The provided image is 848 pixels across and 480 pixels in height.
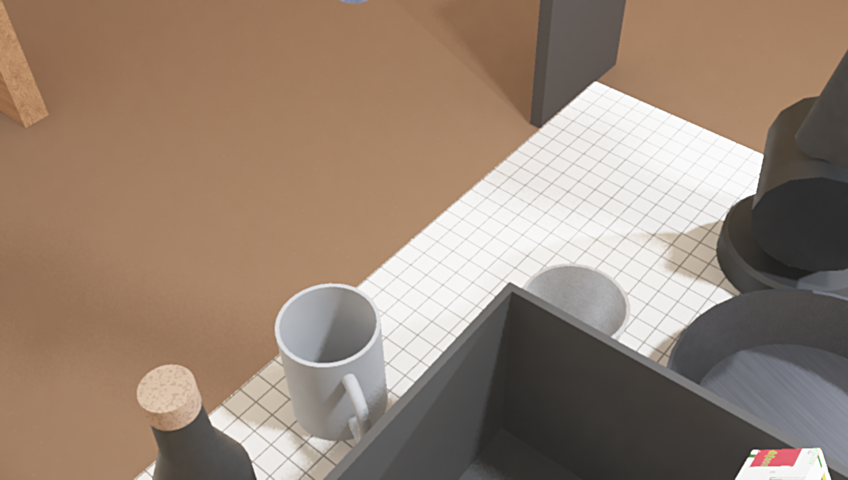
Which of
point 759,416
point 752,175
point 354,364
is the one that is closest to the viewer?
point 354,364

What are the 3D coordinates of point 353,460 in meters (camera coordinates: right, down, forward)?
(-0.040, 0.124, 0.501)

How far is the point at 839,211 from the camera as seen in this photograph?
0.696 m

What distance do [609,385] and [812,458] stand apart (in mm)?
148

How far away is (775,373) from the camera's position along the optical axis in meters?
0.734

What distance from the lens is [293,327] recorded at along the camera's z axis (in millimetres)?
692

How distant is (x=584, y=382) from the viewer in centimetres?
59.4

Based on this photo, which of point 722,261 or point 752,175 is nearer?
point 722,261

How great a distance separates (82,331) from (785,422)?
5.010ft

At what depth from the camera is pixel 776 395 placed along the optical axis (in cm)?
72.0

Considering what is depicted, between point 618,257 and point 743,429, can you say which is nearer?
point 743,429

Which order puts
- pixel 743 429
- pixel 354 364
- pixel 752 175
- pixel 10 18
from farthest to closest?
pixel 10 18, pixel 752 175, pixel 354 364, pixel 743 429

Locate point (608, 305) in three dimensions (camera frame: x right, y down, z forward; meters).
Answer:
(0.149, 0.053, 0.718)

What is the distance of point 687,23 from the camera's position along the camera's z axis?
259.7cm

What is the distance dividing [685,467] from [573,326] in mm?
120

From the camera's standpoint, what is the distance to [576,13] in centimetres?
212.6

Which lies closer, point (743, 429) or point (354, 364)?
point (743, 429)

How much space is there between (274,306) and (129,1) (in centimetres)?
136.2

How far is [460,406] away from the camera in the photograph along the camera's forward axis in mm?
605

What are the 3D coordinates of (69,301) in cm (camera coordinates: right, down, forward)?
(-76.2, 13.2, 191.5)

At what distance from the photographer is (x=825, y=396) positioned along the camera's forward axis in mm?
718

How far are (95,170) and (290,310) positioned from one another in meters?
1.703

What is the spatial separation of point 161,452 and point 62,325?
4.959ft
